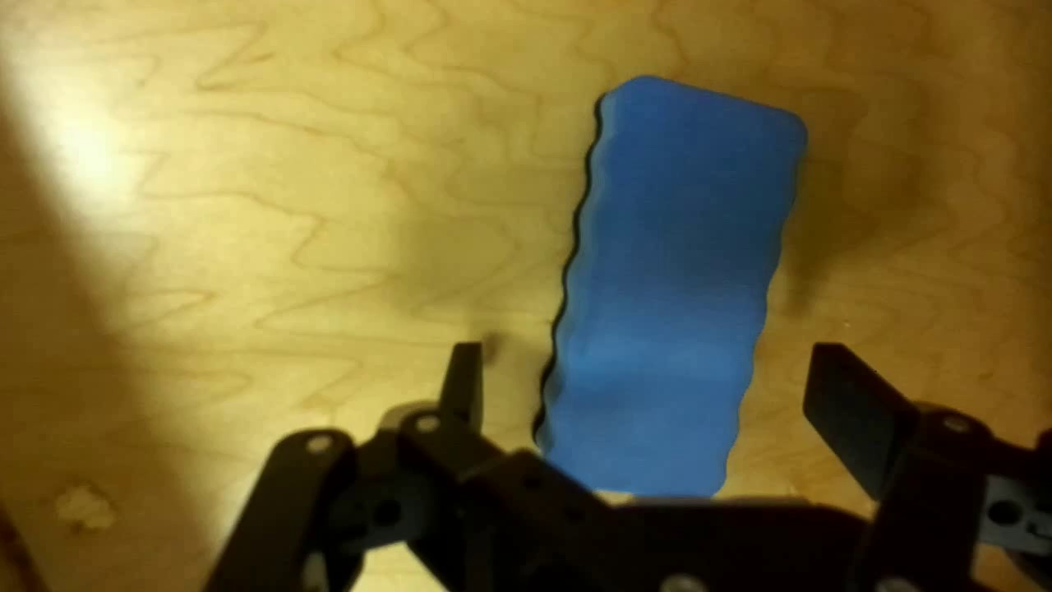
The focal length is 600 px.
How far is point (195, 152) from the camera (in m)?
0.151
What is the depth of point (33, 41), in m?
0.141
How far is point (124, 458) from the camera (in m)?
0.160
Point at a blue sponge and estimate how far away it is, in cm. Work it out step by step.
Pixel: (695, 150)
Endpoints: (621, 490), (709, 91)
Size in the image = √((709 − 621)² + (490 − 91)²) = 409 px
Actual size ≈ 10.6 cm
Depth = focal length × actual size ÷ size in the image = 600 × 10.6 ÷ 409 = 15.6 cm
